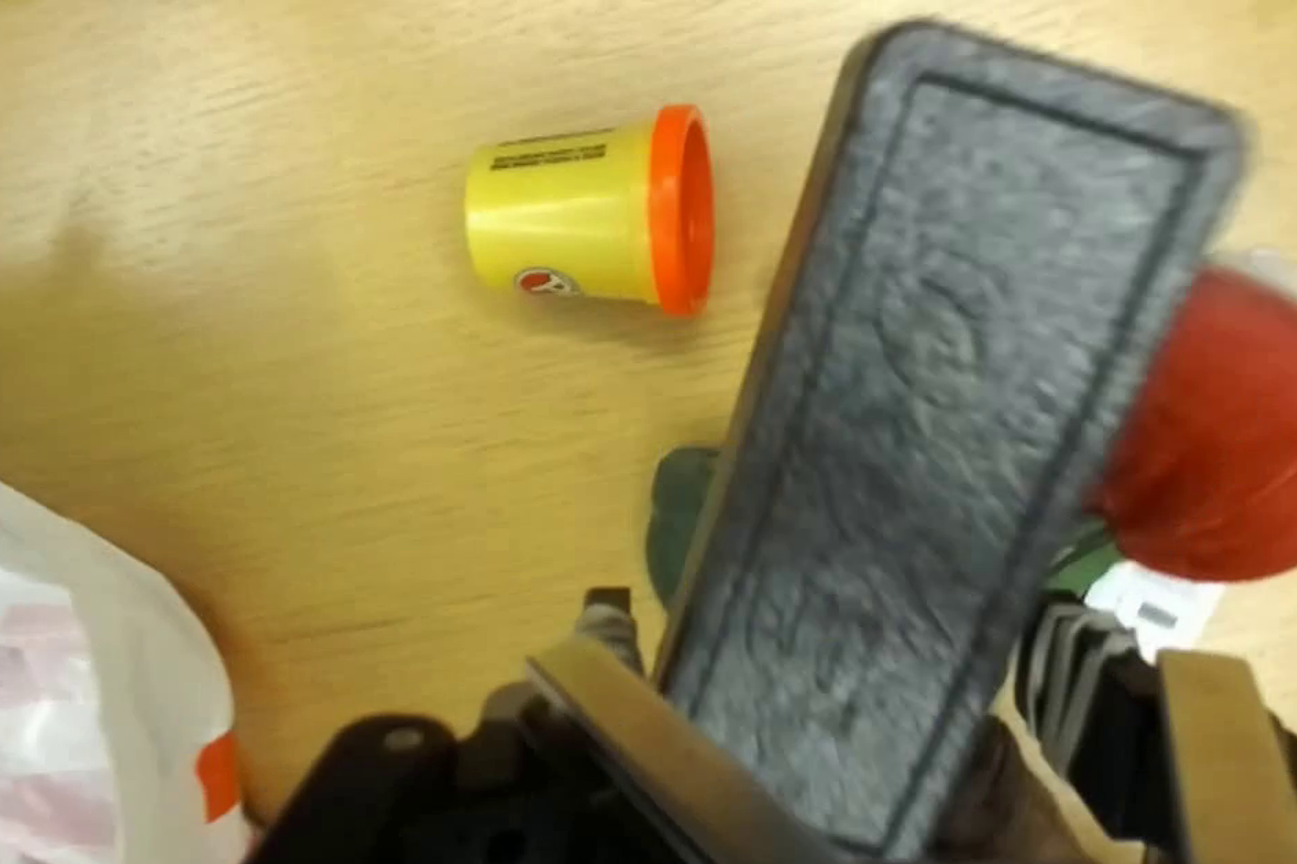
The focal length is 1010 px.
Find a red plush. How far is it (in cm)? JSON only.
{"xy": [1237, 490], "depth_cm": 22.9}
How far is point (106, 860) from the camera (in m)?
0.311
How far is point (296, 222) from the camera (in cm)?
29.7
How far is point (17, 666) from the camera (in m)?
0.301
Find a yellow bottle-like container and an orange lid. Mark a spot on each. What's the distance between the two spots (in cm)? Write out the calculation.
Yellow bottle-like container: at (589, 204), depth ≈ 25.3 cm
Orange lid: at (680, 174), depth ≈ 24.7 cm
Difference across the image ≈ 2.3 cm
Depth difference = 25.3 - 24.7 = 0.6 cm
Straight-line distance = √(difference across the image² + depth difference²) = √(2.3² + 0.6²) = 2.4 cm
